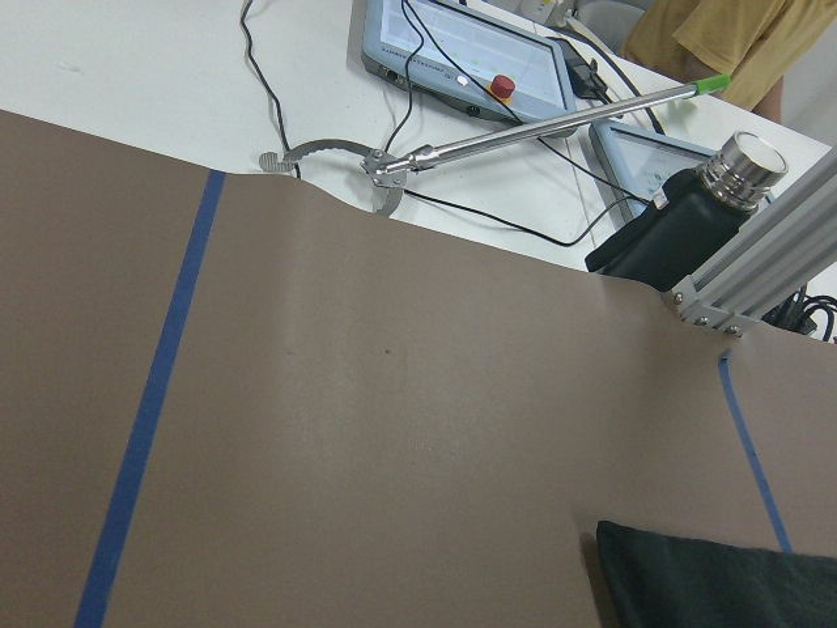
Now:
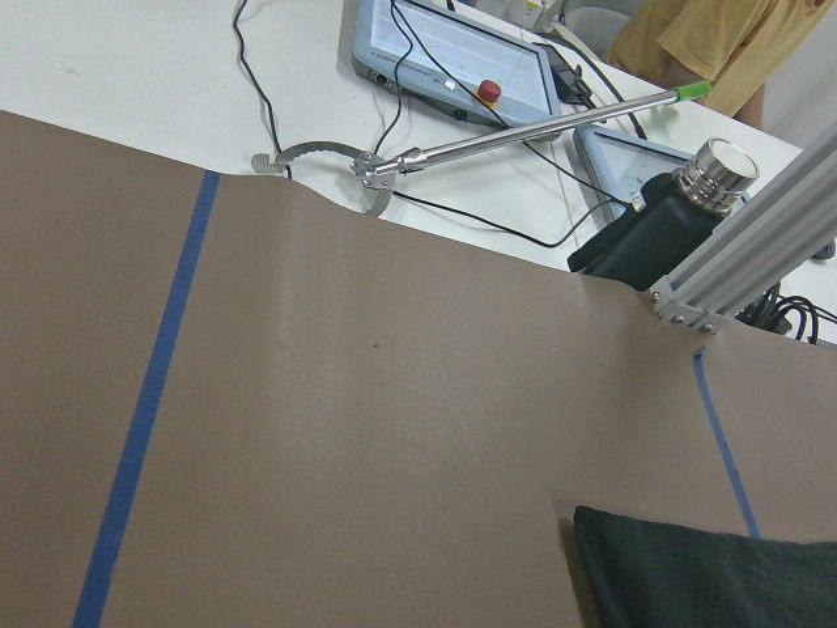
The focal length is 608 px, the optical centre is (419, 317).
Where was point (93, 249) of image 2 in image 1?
[92, 252]
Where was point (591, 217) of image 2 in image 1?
[609, 215]
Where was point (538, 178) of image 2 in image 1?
[553, 175]
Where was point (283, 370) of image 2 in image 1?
[290, 378]
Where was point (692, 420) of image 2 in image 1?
[718, 427]
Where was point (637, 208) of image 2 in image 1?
[659, 206]
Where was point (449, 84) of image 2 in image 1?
[461, 79]
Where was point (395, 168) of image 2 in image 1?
[407, 166]
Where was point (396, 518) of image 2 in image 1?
[409, 535]
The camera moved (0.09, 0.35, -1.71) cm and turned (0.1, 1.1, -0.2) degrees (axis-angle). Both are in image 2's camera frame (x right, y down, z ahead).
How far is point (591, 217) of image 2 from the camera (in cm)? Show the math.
Match in image 1: (609, 215)
Lens distortion: small
Without the rotation = (609, 215) rotated by (-0.1, -1.1, 0.2) degrees = (597, 217)
Disparity in x = 597 - 591 = 6 px, too small to triangulate
Estimated depth ≈ 76.7 cm
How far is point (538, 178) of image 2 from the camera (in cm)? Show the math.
Match in image 1: (553, 175)
Lens distortion: small
Without the rotation = (553, 175) rotated by (-0.1, -1.1, 0.2) degrees = (541, 177)
Disparity in x = 541 - 538 = 3 px, too small to triangulate
Estimated depth ≈ 77.6 cm
